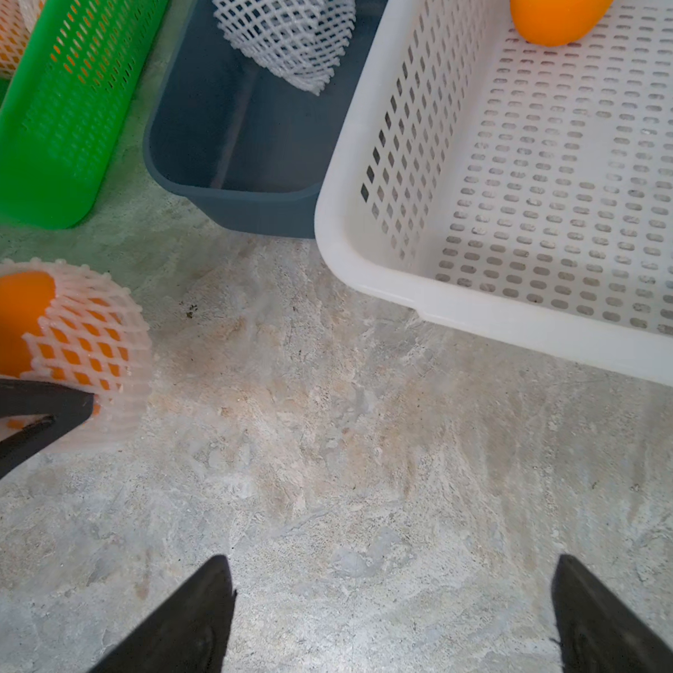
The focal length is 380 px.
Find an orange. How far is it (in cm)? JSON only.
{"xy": [551, 22], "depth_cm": 27.2}
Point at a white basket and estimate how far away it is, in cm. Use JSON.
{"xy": [651, 202], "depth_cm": 25.5}
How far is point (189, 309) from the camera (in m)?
0.31
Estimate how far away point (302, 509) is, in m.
0.26
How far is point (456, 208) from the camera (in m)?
0.28
